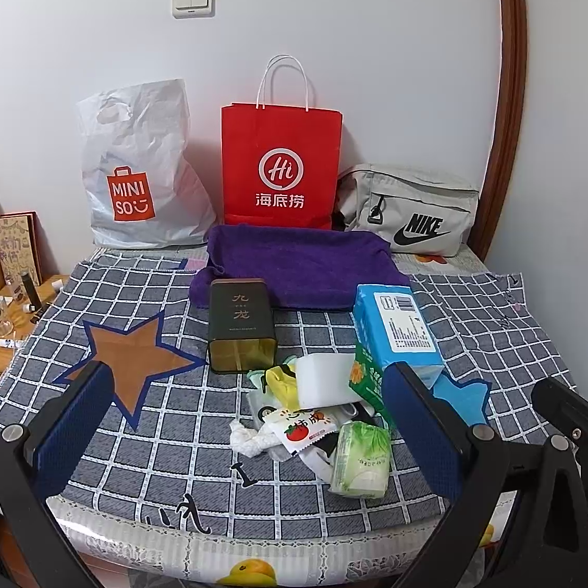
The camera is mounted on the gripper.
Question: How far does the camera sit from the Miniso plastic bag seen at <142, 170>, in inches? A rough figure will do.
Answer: About 20 inches from the camera.

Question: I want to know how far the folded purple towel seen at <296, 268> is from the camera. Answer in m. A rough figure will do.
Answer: Around 0.59 metres.

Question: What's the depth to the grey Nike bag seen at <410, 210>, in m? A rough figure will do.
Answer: Looks like 0.60 metres.

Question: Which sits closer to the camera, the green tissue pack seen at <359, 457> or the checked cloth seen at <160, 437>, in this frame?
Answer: The green tissue pack sits closer.

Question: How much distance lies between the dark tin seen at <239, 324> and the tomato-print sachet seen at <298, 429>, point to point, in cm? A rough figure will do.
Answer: Roughly 14 centimetres in a straight line.

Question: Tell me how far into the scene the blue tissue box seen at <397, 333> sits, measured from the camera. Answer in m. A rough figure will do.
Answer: Its depth is about 0.37 metres.

